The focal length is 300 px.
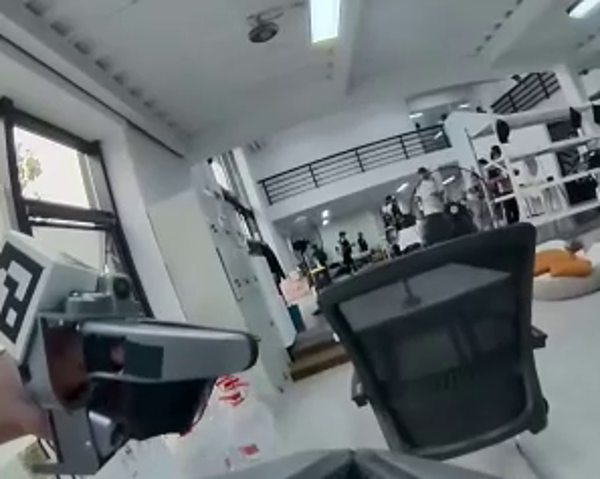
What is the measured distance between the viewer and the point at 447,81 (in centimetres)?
339.0

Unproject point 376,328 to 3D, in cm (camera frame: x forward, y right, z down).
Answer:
(64.1, 17.0, 19.7)

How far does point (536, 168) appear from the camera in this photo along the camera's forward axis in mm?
4618

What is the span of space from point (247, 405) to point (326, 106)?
3.150 m

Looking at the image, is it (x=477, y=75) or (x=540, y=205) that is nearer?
(x=477, y=75)

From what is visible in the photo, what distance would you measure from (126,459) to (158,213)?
179.5 centimetres

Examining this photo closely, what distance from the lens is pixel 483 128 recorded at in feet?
10.038

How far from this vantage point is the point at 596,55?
3.009m

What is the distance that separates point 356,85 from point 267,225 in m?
2.885

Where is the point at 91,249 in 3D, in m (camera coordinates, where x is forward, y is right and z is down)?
(2.034, -1.483, 0.025)

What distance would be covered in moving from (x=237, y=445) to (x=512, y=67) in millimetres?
4957

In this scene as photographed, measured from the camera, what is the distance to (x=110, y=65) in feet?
6.804

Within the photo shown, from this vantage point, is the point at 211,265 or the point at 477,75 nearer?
the point at 211,265

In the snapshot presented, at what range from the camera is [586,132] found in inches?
116.48

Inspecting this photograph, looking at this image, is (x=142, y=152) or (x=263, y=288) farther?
(x=263, y=288)

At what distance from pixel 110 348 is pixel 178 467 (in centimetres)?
125.7

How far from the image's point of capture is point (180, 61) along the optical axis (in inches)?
93.56

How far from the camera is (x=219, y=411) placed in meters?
1.481

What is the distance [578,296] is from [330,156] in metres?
4.501

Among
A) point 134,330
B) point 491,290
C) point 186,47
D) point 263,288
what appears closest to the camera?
point 134,330

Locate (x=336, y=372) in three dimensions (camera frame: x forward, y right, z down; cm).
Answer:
(254.3, 30.7, 119.5)

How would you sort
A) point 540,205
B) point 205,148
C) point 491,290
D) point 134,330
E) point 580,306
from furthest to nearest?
1. point 540,205
2. point 205,148
3. point 580,306
4. point 491,290
5. point 134,330

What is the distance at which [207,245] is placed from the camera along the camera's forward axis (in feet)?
7.356
